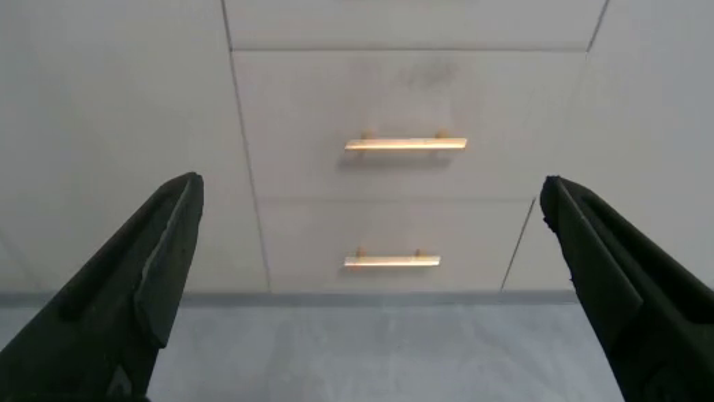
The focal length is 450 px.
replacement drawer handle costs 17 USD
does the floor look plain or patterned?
The floor is a mostly plain grey with faint mottling.

Can you tell how far the drawers @ (x=406, y=126) is from the camera? A rough figure will do.
583 mm

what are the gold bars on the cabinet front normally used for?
They're handles for pulling the drawers open.

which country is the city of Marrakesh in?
Marrakesh is in Morocco.

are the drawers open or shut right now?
The drawers are shut.

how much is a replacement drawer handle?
A replacement drawer handle is 17 USD.

